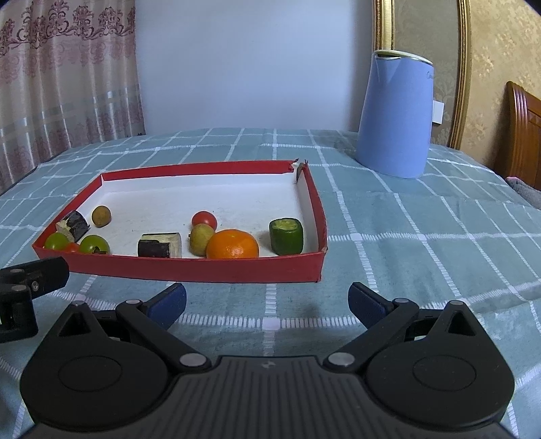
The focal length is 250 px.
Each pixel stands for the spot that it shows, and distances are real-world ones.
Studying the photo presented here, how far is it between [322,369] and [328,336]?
0.408 ft

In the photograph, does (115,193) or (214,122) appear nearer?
(115,193)

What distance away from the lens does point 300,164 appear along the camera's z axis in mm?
339

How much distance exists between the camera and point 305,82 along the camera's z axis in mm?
929

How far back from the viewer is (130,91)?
3.662 feet

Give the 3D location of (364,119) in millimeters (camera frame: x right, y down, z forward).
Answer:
(178, -197, 419)

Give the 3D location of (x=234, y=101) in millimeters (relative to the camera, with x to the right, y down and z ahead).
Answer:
(-157, -566, 1053)

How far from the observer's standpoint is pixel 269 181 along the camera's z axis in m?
0.35

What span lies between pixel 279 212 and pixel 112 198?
0.25m

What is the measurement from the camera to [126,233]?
0.26m

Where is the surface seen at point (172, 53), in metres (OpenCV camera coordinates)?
(-0.472, -0.848, 0.970)

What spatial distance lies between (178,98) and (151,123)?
242 millimetres

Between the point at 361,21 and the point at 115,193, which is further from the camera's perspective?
the point at 361,21

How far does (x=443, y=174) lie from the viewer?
1.422ft

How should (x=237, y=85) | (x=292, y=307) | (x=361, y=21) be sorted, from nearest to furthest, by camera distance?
(x=292, y=307) → (x=361, y=21) → (x=237, y=85)

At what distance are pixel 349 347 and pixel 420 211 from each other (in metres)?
0.31

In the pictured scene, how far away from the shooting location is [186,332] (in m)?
0.17

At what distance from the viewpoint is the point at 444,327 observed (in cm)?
6.3

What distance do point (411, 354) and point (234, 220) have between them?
0.805 ft

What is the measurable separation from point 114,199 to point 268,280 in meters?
0.28

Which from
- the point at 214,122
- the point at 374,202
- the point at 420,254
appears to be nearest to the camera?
the point at 420,254

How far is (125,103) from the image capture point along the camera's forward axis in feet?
3.72

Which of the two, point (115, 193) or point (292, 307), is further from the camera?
point (115, 193)
